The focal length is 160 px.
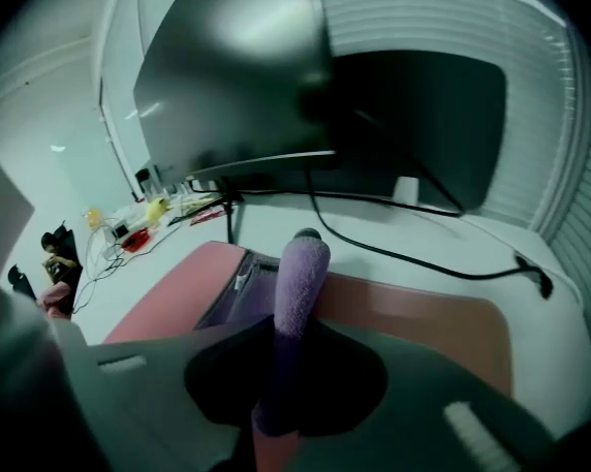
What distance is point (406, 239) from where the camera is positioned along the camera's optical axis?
0.662 ft

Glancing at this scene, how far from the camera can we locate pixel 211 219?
1.223 ft

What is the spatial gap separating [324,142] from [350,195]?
0.677ft

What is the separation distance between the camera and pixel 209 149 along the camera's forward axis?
221mm

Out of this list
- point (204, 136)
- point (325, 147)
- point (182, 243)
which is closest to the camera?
point (325, 147)

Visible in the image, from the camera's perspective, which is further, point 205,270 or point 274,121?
point 205,270

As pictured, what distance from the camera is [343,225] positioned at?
0.835 feet

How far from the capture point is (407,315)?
12.0 centimetres

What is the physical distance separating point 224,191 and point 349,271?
0.455 m

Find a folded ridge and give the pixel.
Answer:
(298, 290)

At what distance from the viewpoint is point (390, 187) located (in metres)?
0.262

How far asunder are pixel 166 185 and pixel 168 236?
199 millimetres

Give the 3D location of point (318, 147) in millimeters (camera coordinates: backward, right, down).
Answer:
(-141, 23, -87)

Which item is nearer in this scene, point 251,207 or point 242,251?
point 242,251

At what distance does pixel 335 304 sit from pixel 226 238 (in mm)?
231

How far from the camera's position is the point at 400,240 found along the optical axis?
0.203 meters

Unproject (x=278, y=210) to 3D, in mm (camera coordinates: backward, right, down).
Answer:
(-343, -38, -58)

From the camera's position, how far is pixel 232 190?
40.5 centimetres
